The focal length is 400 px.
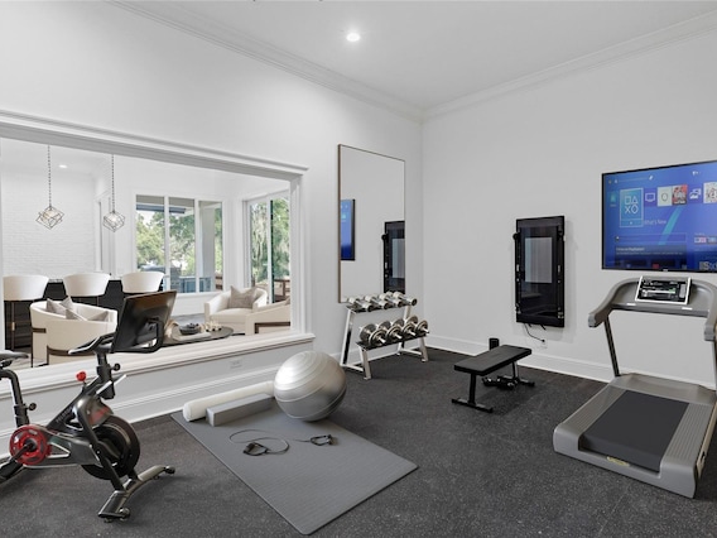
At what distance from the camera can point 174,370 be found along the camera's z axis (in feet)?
10.5

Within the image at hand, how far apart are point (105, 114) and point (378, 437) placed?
117 inches

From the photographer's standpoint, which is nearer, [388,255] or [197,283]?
[388,255]

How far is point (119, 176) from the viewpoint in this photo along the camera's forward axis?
24.6ft

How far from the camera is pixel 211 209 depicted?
8.74m

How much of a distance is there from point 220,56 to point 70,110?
131cm

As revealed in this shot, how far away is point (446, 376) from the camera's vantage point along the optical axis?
4109 millimetres

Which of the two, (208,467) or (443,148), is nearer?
(208,467)

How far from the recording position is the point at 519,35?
11.8 ft

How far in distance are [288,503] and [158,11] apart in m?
3.49

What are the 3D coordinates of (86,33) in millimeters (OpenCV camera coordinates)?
(-1893, -1637, 2749)

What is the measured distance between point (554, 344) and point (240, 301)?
4.33 m

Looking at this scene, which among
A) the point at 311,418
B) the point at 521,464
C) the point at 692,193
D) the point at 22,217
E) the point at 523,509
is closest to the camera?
the point at 523,509

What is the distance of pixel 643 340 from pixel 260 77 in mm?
4259

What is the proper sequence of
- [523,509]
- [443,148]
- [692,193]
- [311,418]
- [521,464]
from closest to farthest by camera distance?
[523,509], [521,464], [311,418], [692,193], [443,148]

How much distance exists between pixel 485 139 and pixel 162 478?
14.9ft

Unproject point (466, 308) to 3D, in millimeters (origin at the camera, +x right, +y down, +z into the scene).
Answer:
(1325, 490, 5026)

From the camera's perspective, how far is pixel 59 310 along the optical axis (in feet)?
14.7

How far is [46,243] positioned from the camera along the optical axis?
772 centimetres

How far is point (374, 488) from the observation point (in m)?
2.15

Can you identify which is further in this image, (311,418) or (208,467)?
(311,418)

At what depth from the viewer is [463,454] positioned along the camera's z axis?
8.39 feet

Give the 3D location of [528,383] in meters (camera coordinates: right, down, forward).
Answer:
(1.59, 1.07, 3.84)
